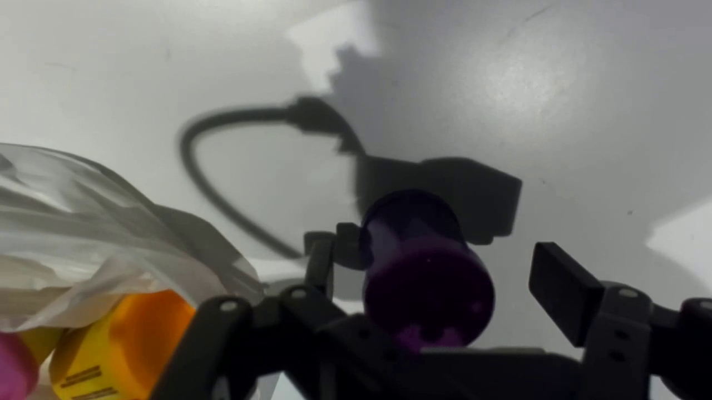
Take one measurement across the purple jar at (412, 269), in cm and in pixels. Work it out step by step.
Actual size ≈ 3.9 cm
Opposite edges: (365, 274), (483, 263)
Size in the image = √((483 - 365)² + (274 - 263)²) = 119 px
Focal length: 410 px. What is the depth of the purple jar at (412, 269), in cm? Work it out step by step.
Distance from the camera = focal length · actual size / size in the image = 410 · 3.9 / 119 = 13.4 cm
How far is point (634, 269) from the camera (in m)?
0.20
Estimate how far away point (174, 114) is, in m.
0.17
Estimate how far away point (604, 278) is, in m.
0.20
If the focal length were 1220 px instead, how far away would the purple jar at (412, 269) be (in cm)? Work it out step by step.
Distance from the camera = focal length · actual size / size in the image = 1220 · 3.9 / 119 = 40.0 cm
